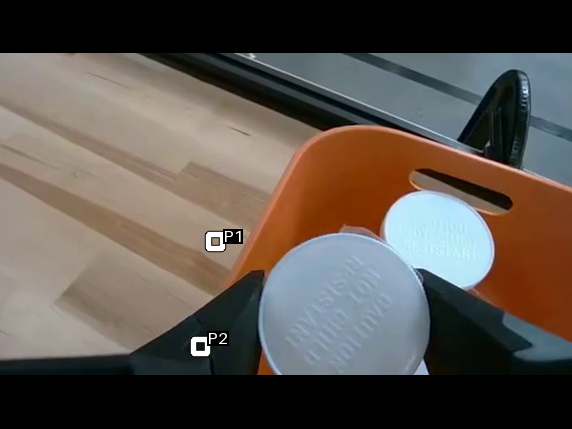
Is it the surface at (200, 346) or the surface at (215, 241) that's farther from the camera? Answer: surface at (215, 241)
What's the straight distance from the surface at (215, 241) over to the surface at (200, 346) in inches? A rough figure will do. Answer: 6
